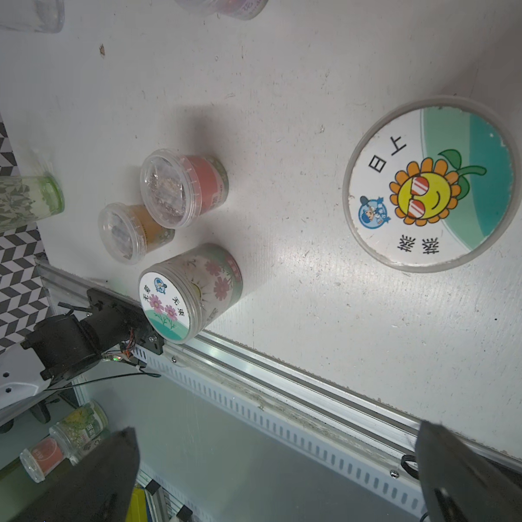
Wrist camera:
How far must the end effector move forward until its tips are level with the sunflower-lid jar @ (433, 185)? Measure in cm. 8.8
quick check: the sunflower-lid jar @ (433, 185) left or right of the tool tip right
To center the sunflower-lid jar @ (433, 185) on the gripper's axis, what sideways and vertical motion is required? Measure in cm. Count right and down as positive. (8.8, -5.9)
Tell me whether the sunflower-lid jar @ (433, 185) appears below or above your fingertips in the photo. above
